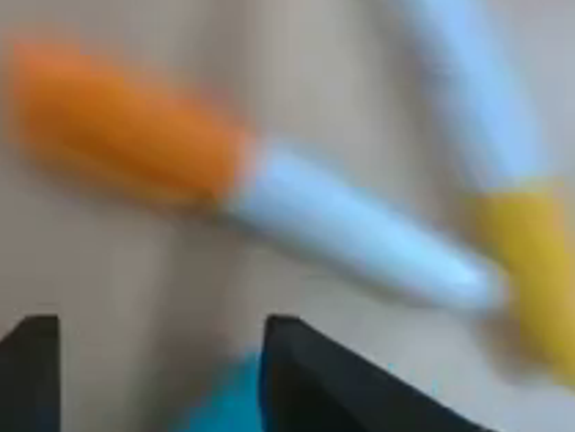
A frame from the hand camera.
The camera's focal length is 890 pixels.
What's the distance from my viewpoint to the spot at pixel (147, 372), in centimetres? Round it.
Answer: 13 cm
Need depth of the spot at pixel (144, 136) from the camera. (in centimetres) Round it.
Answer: 12 cm
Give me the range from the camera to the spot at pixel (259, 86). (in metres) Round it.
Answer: 0.14 m
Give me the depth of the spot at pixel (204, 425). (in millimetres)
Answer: 131 mm
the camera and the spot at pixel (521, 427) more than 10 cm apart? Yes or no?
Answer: Yes
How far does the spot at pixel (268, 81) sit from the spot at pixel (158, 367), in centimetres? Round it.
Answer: 5 cm
